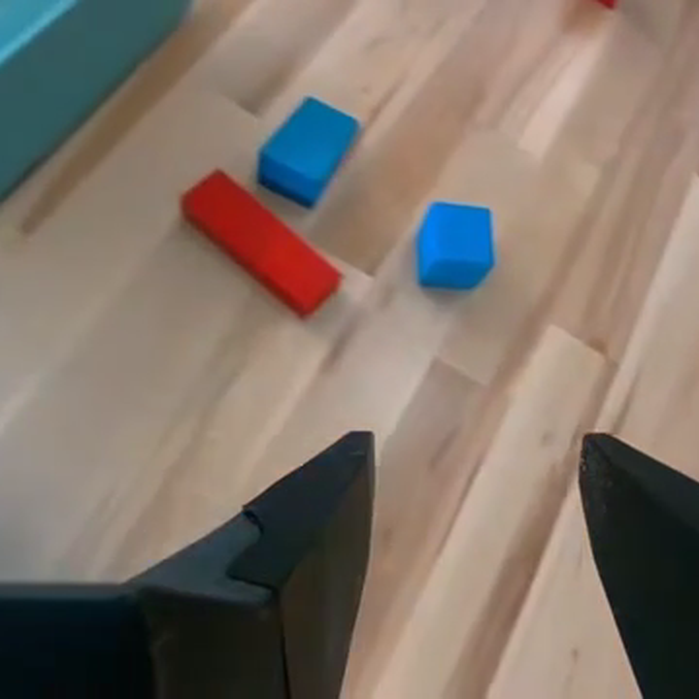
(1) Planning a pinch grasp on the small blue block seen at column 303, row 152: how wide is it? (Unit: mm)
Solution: Approx. 33 millimetres
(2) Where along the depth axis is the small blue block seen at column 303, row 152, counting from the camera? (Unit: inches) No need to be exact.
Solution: Approx. 12 inches
